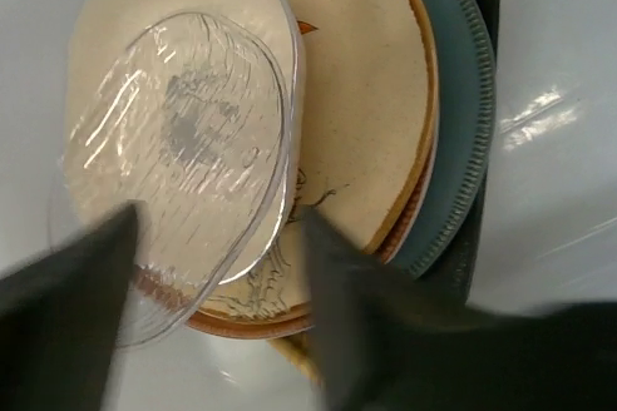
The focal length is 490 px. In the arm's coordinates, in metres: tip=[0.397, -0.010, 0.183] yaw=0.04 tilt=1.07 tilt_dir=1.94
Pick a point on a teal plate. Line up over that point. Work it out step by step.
Teal plate: at (464, 53)
Going straight down, the gripper lands at: (277, 214)
Gap right in the image ≈ 0.062 m
Gap up in the image ≈ 0.065 m
Image right, in the arm's axes = (cos(yaw), sin(yaw)) = (cos(0.04), sin(0.04)) = (0.999, 0.040)
Image up, in the arm's axes = (-sin(yaw), cos(yaw)) = (-0.040, 0.999)
Move = gap right × image right + gap up × image up = 0.062 × (0.999, 0.040) + 0.065 × (-0.040, 0.999) = (0.059, 0.067) m
New position = tip + move = (0.397, -0.010) + (0.059, 0.067) = (0.456, 0.057) m
Distance to move = √(0.059² + 0.067²) = 0.089 m
Lined up before the move (within 0.02 m)? 0.089 ≥ 0.02, so no
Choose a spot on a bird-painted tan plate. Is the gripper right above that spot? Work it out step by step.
Bird-painted tan plate: at (356, 4)
Going straight down, the gripper lands at: (277, 214)
Gap right in the image ≈ 0.025 m
Gap up in the image ≈ 0.084 m
Image right, in the arm's axes = (cos(yaw), sin(yaw)) = (cos(0.04), sin(0.04)) = (0.999, 0.040)
Image up, in the arm's axes = (-sin(yaw), cos(yaw)) = (-0.040, 0.999)
Move = gap right × image right + gap up × image up = 0.025 × (0.999, 0.040) + 0.084 × (-0.040, 0.999) = (0.022, 0.085) m
New position = tip + move = (0.397, -0.010) + (0.022, 0.085) = (0.419, 0.075) m
Distance to move = √(0.022² + 0.085²) = 0.088 m
Lined up (within 0.02 m)? 0.088 ≥ 0.02, so no
